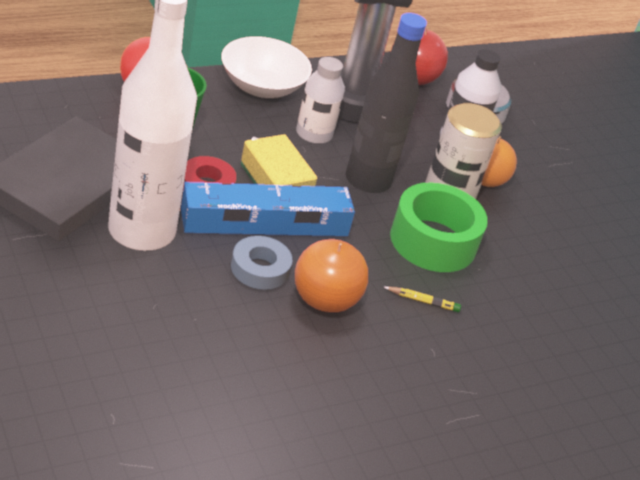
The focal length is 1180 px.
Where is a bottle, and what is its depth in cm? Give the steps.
Location: (321, 102)
Edges: (312, 141), (331, 58)
Span in the image = sqrt((331 - 312)^2 + (141 - 58)^2) = 85 px
Real span ≈ 11.1 cm
Depth = focal length * real span / span in the image = 1180 * 11.1 / 85 = 154.1 cm
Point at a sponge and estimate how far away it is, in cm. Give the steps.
Location: (276, 163)
Edges: (242, 160), (304, 160)
Span in the image = 304 - 242 = 62 px
Real span ≈ 7.7 cm
Depth = focal length * real span / span in the image = 1180 * 7.7 / 62 = 146.5 cm
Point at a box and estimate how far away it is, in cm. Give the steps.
Location: (266, 209)
Edges: (181, 207), (354, 211)
Span in the image = sqrt((354 - 181)^2 + (211 - 207)^2) = 173 px
Real span ≈ 19.9 cm
Depth = focal length * real span / span in the image = 1180 * 19.9 / 173 = 135.7 cm
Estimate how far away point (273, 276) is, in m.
1.285
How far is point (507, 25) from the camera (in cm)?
310.8
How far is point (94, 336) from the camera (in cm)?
119.5
